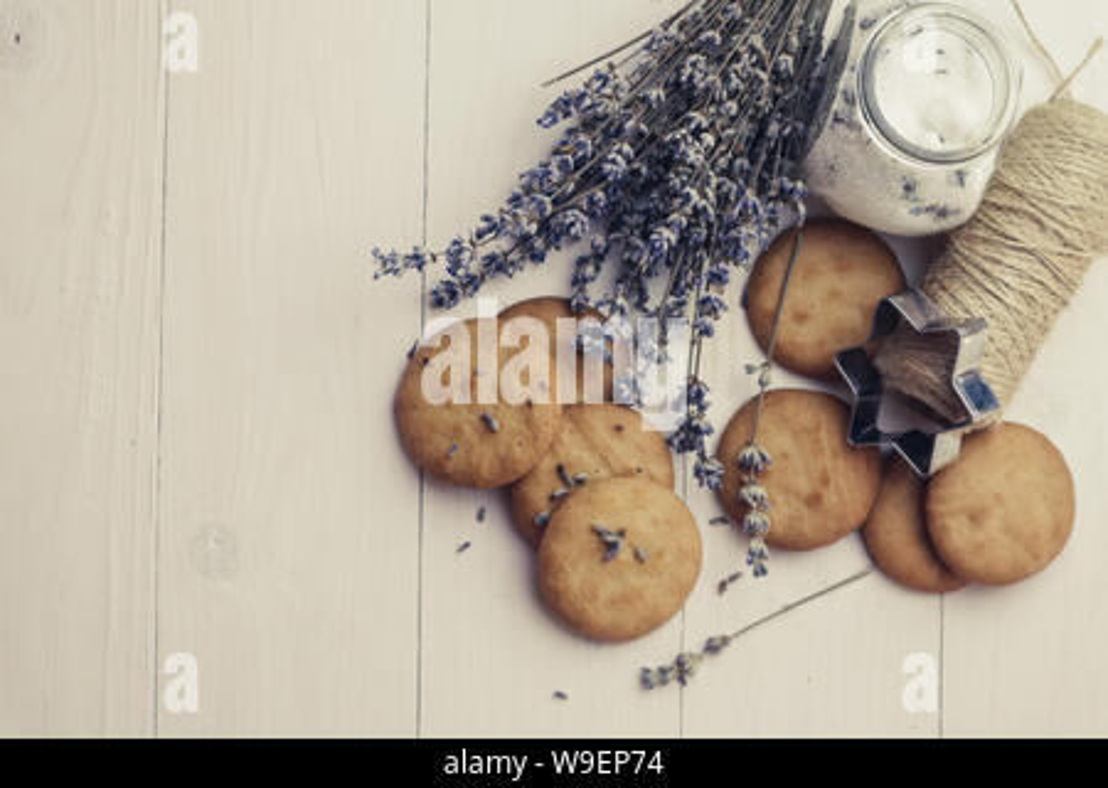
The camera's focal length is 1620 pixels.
- Camera-to-cookie at pixel (473, 410) range? A rough figure will do. Say it as you would aloud.
- six hundred thirty-five millimetres
- Report the depth value at the dried lavender sprig at pixel (727, 641). A rough figure will do. Say it as you would aloud.
- six hundred sixty-five millimetres
- Find the depth of the metal cookie cutter at pixel (961, 382). A rough figure will do. Say it as you would aloud.
- six hundred seventeen millimetres
- What's the spatial distance between the metal cookie cutter at pixel (961, 382) and the cookie at pixel (473, 410)? A rough figure will do. Say it as you would aloud.
- one hundred eighty-eight millimetres
